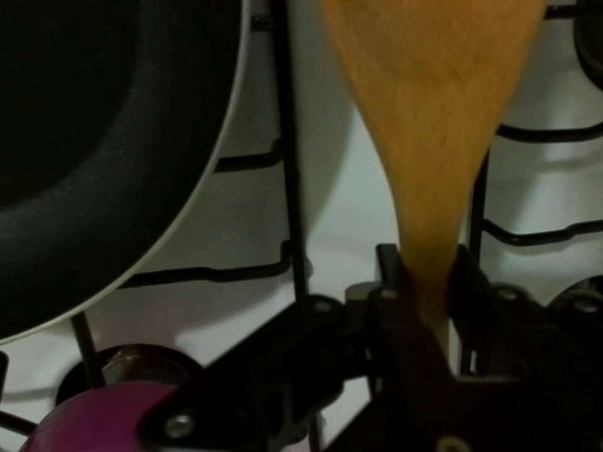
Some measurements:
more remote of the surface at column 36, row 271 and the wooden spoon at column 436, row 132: surface at column 36, row 271
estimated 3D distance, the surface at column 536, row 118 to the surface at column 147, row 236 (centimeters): 21.7
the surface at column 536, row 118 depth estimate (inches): 10.0
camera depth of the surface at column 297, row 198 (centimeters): 24.9
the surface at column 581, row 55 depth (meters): 0.247
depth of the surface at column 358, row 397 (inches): 12.2
